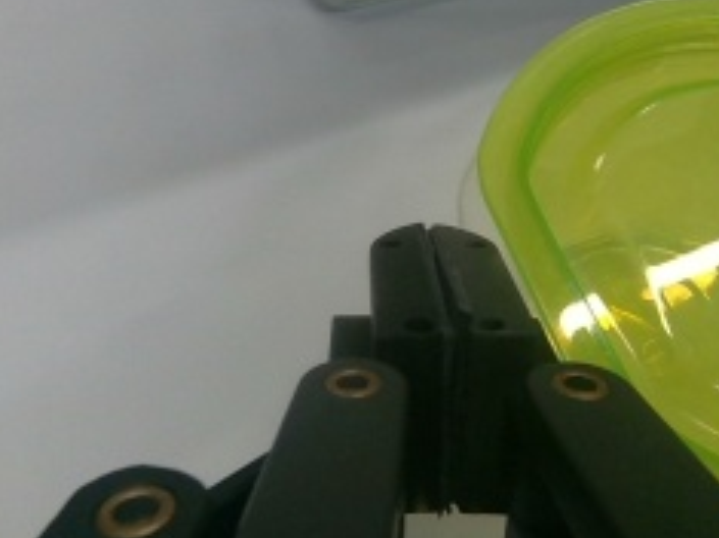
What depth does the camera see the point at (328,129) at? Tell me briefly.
The depth is 18.7 centimeters.
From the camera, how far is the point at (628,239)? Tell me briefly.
16.3 centimeters, roughly.
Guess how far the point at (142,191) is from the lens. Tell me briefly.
I'd estimate 17.3 centimeters.
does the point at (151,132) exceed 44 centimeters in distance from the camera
no
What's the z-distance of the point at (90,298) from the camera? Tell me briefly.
Its depth is about 15.6 centimeters.
